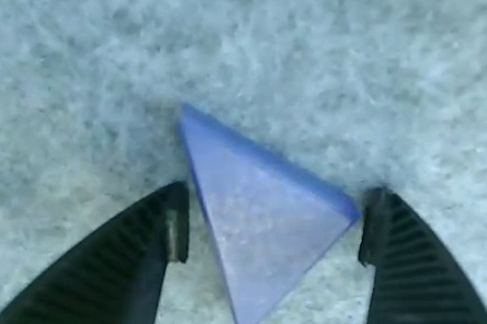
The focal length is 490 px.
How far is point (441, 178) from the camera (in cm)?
11.8
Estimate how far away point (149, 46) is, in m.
0.107
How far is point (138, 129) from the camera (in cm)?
11.6
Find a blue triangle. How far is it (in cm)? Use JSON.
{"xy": [274, 218], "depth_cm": 10.9}
